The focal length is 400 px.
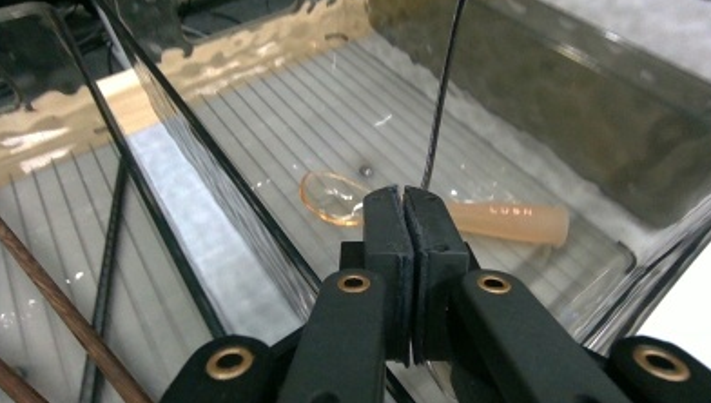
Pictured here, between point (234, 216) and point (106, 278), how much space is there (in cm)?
6.2

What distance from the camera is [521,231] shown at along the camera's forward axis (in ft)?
0.62

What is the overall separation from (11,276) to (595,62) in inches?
11.11

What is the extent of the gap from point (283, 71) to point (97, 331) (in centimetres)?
19.2

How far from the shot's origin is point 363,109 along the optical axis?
255 mm

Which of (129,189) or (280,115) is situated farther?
(280,115)

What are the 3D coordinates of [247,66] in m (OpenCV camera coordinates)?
(-0.074, -0.093, 0.271)

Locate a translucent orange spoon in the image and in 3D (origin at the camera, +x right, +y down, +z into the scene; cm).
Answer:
[486,218], at (6.4, 0.8, 19.1)

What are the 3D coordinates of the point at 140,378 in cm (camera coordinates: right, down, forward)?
(-8.6, 7.1, 16.0)

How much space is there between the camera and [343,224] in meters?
0.20

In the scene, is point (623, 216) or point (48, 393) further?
point (623, 216)

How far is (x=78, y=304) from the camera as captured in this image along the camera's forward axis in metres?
0.18

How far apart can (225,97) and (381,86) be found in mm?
105

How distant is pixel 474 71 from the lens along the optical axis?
0.22 metres

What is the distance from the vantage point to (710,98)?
155mm

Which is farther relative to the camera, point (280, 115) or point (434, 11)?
point (280, 115)

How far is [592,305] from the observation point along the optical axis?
0.588 feet

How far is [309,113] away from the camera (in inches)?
9.91

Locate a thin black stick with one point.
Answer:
[443, 88]
